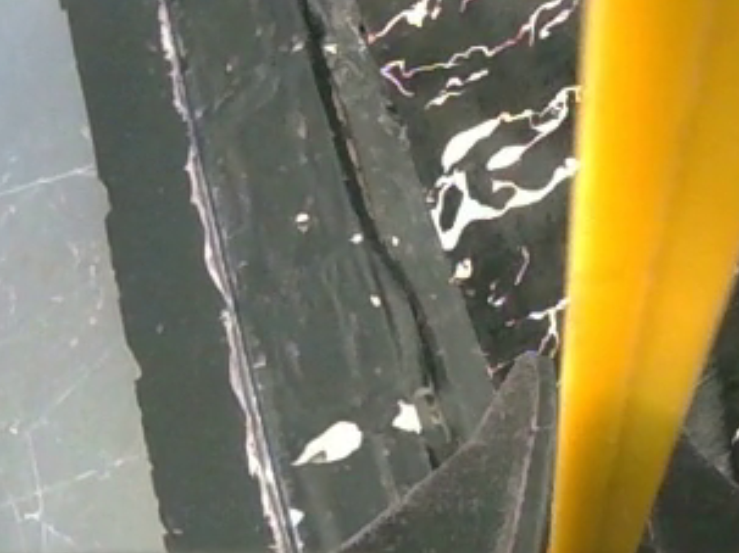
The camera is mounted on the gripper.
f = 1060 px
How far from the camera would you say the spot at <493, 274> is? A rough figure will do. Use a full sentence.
The spot at <493, 274> has a depth from the camera of 367 millimetres.
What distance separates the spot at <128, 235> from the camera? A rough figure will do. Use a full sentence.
The spot at <128, 235> has a depth from the camera of 485 millimetres.
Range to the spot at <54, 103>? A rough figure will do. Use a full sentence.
The estimated depth of the spot at <54, 103> from the camera is 540 millimetres.
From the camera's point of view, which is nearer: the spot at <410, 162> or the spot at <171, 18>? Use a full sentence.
Of the two, the spot at <410, 162> and the spot at <171, 18>, the one nearest the camera is the spot at <410, 162>.
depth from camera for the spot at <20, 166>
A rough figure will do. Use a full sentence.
The spot at <20, 166> lies at roughly 545 millimetres from the camera.
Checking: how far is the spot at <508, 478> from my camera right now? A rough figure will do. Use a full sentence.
The spot at <508, 478> appears at a camera distance of 97 millimetres.
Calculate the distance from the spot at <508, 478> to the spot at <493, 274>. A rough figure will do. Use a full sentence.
From the spot at <508, 478> to the spot at <493, 274> it is 273 millimetres.
